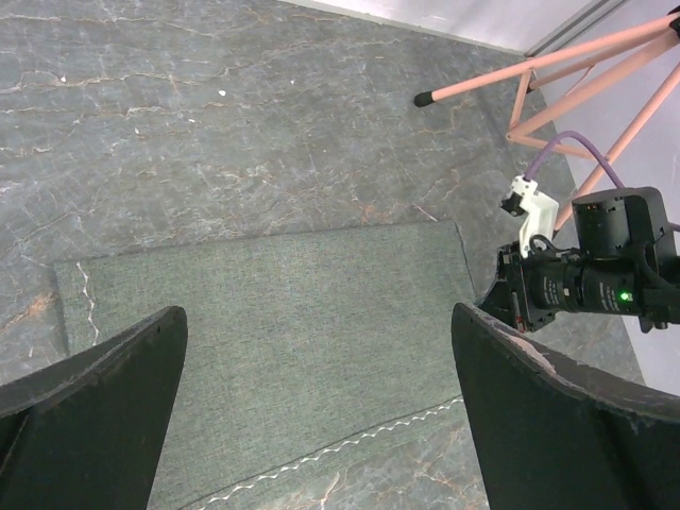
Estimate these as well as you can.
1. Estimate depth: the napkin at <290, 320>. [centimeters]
about 47.4 cm
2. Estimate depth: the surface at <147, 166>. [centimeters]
about 44.3 cm
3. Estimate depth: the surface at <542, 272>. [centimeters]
about 49.9 cm
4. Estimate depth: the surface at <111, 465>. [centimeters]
about 9.3 cm
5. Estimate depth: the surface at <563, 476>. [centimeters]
about 8.1 cm
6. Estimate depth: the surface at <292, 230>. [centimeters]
about 50.7 cm
